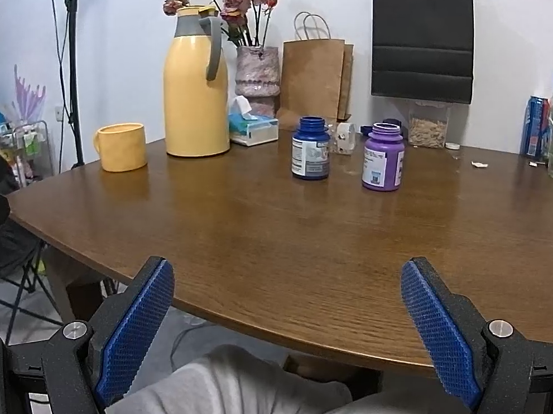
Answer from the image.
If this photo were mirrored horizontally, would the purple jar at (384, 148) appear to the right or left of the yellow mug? left
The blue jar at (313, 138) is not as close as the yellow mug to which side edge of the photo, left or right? left
